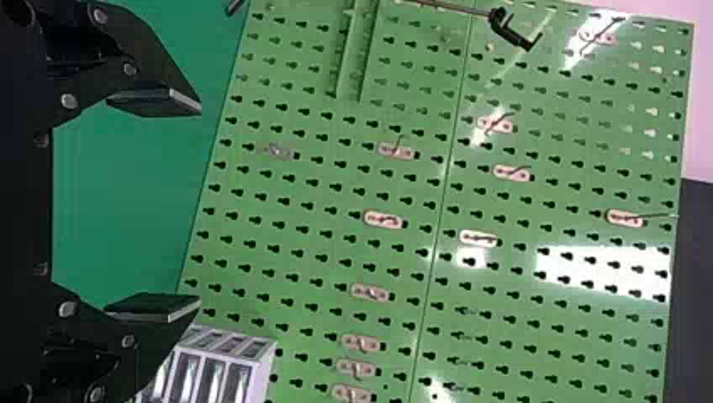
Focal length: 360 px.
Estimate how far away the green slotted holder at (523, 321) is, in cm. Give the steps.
Real size ≈ 100.0 cm
Edges: (200, 201), (676, 201)
Size in pixels = 676 - 200 = 476 px
Distance = focal length * real size / size in pixels = 360 * 100.0 / 476 = 75.6 cm
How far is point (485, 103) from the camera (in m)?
0.782
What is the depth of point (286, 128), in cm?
77.1
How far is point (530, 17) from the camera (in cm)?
81.0
